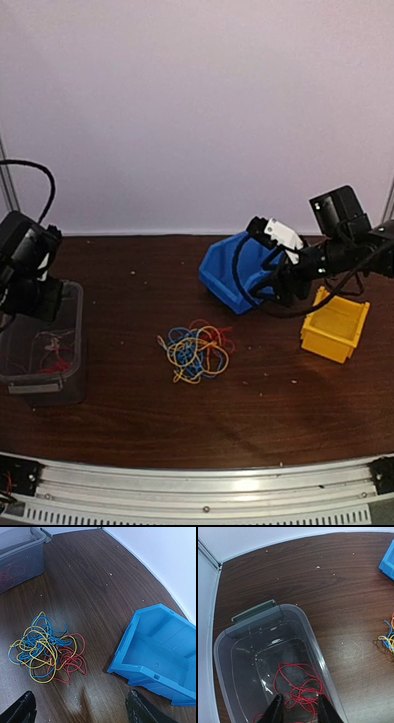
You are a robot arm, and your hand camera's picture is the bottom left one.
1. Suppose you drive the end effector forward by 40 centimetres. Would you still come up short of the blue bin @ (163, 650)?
No.
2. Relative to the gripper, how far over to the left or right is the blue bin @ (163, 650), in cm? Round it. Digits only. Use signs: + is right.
22
